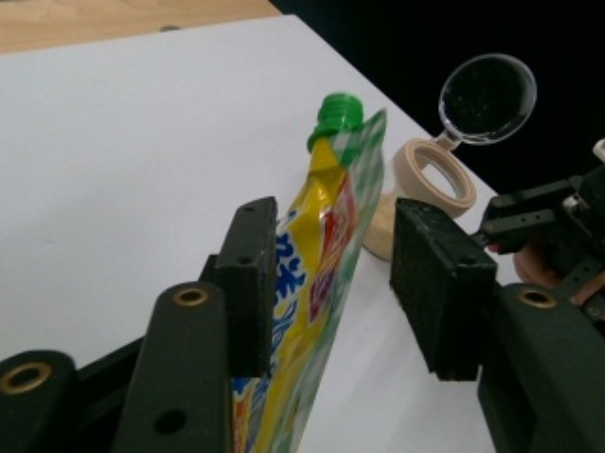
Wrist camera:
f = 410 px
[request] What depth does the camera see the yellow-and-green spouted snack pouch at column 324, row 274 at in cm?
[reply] 13.5 cm
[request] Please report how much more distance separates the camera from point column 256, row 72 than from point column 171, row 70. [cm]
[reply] 7.5 cm
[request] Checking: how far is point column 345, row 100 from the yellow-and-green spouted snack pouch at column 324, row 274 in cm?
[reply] 6.1 cm
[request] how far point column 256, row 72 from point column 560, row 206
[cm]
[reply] 35.2 cm
